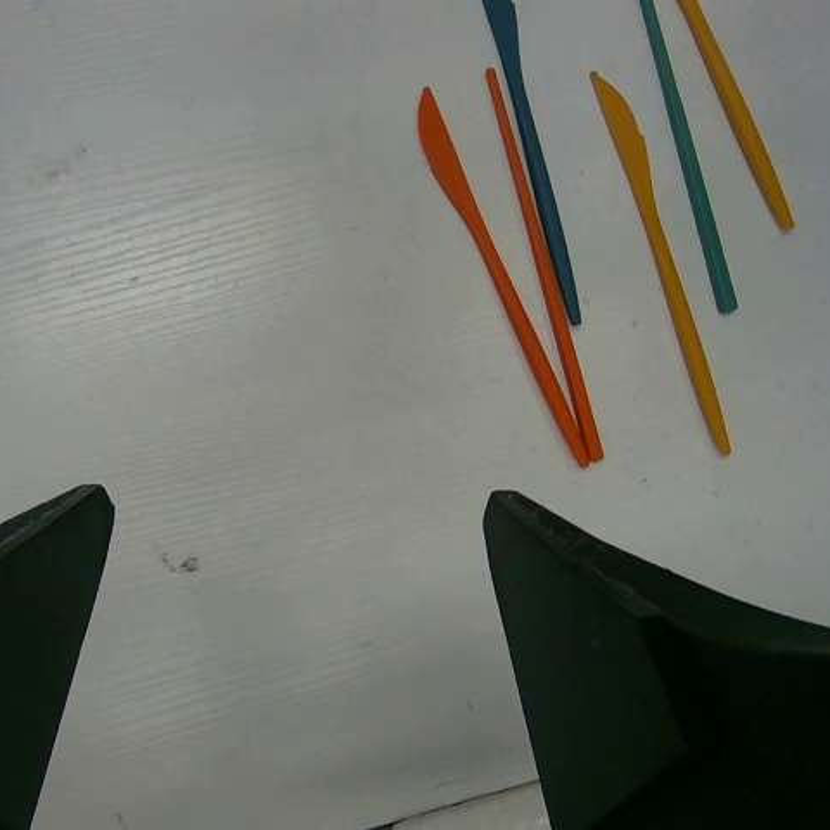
### If I'm looking into the lens and want the orange stick at (x=549, y=284) moved next to the teal stick at (x=687, y=154), do I move it to my right or left?
left

### If someone behind the camera can't find the teal stick at (x=687, y=154), should I say check to the right or left of the orange stick at (x=549, y=284)?
right

### Suppose the picture is drawn on a screen starting at its top row. Which shows up first, the orange stick at (x=549, y=284) or the teal stick at (x=687, y=154)?
the teal stick

